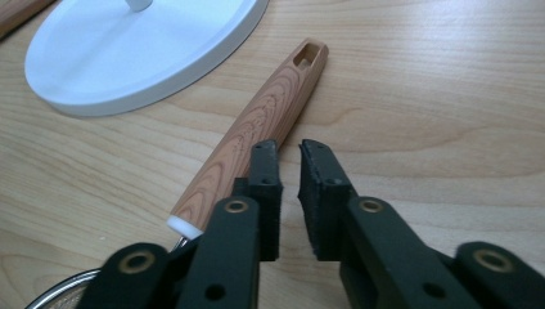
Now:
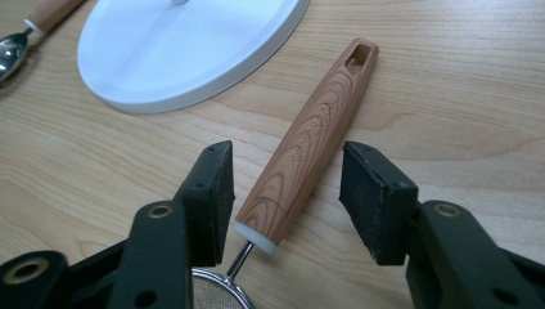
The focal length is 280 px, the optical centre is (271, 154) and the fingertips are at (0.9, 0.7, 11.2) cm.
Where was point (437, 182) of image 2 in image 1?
[385, 172]
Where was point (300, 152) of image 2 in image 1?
[242, 142]
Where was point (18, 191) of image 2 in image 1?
out of view
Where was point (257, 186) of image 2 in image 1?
[195, 178]
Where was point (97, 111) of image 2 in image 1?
[41, 115]
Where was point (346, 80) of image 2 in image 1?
[293, 74]
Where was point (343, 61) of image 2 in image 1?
[292, 57]
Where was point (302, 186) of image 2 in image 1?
[243, 175]
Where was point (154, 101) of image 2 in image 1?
[101, 102]
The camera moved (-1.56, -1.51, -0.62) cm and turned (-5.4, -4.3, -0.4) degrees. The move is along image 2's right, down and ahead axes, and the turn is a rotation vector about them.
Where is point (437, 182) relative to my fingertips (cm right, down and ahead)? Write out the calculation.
In image 1: (385, 172)
Lens distortion: small
Without the rotation = (385, 172) rotated by (5.4, 4.3, 0.4) degrees = (410, 147)
Shift in y = 147 − 182 = -35 px
Pixels from centre = 147 − 154 = -7 px
Depth = (focal length × move down − pixels from centre × move ahead) ÷ shift = (280 × (-1.51) − (-7) × (-0.62)) ÷ (-35) = (-422.8 − 4.34) ÷ (-35) = -427.14 ÷ (-35) = 12.2 cm
Right of the camera = (x − centre x) × depth ÷ focal length = (437 − 271) × 12.2 ÷ 280 = 7.2 cm
Down from the camera = (y − centre y) × depth ÷ focal length = (182 − 154) × 12.2 ÷ 280 = 1.2 cm
Offset = (right, down, depth) − fingertips = (7.2, 1.2, 12.2) − (0.9, 0.7, 11.2) = (6.3, 0.5, 1.0) cm
Between the fingers? no
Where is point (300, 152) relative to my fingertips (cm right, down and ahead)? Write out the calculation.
In image 1: (242, 142)
Lens distortion: small
Without the rotation = (242, 142) rotated by (5.4, 4.3, 0.4) degrees = (263, 115)
Shift in x = 263 − 300 = -37 px
Pixels from centre = 263 − 271 = -8 px
Depth = (focal length × move right − pixels from centre × move ahead) ÷ shift = (280 × (-1.56) − (-8) × (-0.62)) ÷ (-37) = (-436.8 − 4.96) ÷ (-37) = -441.76 ÷ (-37) = 11.9 cm
Right of the camera = (x − centre x) × depth ÷ focal length = (300 − 271) × 11.9 ÷ 280 = 1.2 cm
Down from the camera = (y − centre y) × depth ÷ focal length = (152 − 154) × 11.9 ÷ 280 = -0.1 cm
Offset = (right, down, depth) − fingertips = (1.2, -0.1, 11.9) − (0.9, 0.7, 11.2) = (0.3, -0.8, 0.7) cm
Between the fingers? maybe
